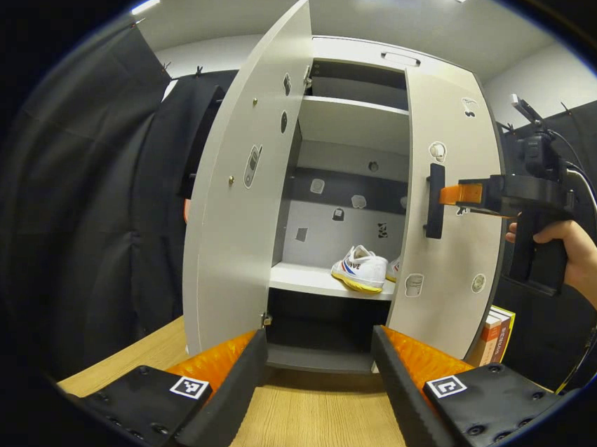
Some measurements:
distance from camera to pixel (290, 91)? Round it. -> about 0.29 meters
Tell me the distance from the viewpoint to pixel (229, 229). Round it. -> about 0.18 meters
The cabinet shelf at pixel (306, 280) to pixel (500, 253), how far? Round it. -> about 0.39 meters
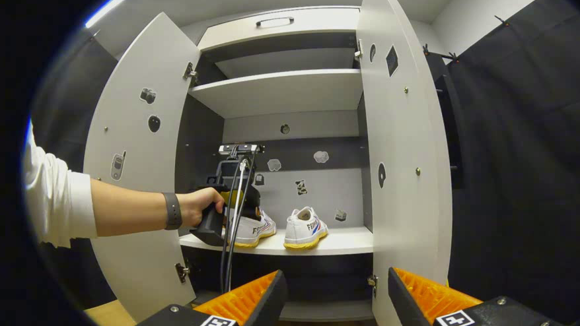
distance from camera to the drawer at pixel (281, 29)? Round it. -> about 0.50 meters
Tell me the distance from the viewpoint to pixel (187, 216). Round it. -> about 0.30 meters
Pixel (462, 274) to the drawer at pixel (281, 29), how far? Round it. -> about 1.35 meters
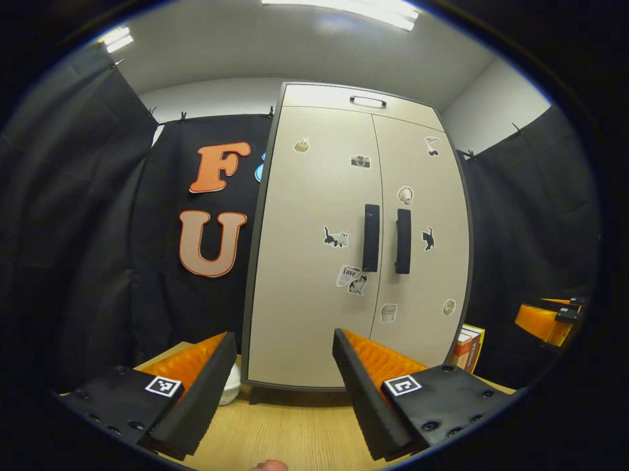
distance from camera to pixel (166, 322)? Round it. -> about 0.77 meters
Tell me the distance from the viewpoint to the pale shoe cabinet at pixel (317, 261). Round it. -> about 0.43 meters
The pale shoe cabinet at pixel (317, 261) to pixel (138, 256), how far? Round it. -> about 0.81 meters
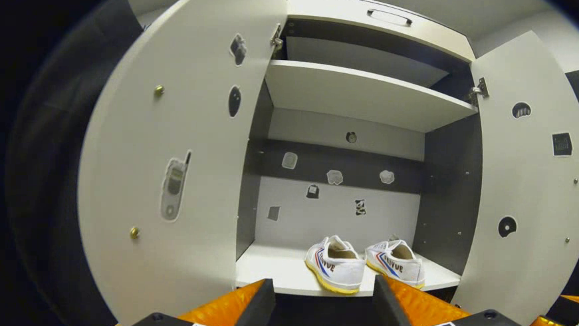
distance from camera to pixel (298, 243)? Round it. -> about 0.54 meters
Tell me the distance from the viewpoint to pixel (304, 247). Round it. -> about 0.52 meters
Pixel (423, 271) to pixel (466, 305), how far? Round it. -> about 0.18 meters
